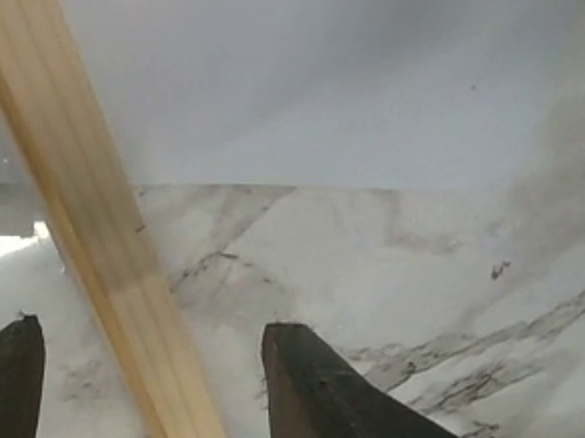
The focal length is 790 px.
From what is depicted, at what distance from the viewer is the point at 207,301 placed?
0.701 ft

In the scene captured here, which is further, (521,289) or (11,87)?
(521,289)

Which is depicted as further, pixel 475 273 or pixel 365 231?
pixel 475 273

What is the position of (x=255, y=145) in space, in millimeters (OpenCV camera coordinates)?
(-10, -18, 196)

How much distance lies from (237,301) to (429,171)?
2.50 inches

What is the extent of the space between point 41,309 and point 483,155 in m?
0.13

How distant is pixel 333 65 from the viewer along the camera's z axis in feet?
0.64

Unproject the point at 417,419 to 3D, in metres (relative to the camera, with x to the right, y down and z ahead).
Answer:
(0.015, 0.024, 0.097)

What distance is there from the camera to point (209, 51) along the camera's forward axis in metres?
0.18

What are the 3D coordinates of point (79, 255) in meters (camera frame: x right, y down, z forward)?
(-0.047, 0.008, 0.170)

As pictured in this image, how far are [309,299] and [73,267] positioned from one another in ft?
0.23

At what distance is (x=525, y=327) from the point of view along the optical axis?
26.8 cm

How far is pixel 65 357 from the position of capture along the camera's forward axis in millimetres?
205

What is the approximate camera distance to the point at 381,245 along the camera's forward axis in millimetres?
227

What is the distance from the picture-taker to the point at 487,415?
0.28 m

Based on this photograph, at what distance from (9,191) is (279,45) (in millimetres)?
72

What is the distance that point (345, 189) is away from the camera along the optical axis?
21.3 cm

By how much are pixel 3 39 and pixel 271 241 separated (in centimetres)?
9.6

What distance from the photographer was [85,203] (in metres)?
0.16

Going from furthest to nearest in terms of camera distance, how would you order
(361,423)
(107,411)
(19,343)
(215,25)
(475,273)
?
(475,273), (107,411), (215,25), (19,343), (361,423)

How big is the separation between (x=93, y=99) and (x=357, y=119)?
0.254ft

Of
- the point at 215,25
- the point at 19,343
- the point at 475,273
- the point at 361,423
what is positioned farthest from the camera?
the point at 475,273

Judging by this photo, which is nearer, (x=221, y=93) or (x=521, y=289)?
(x=221, y=93)
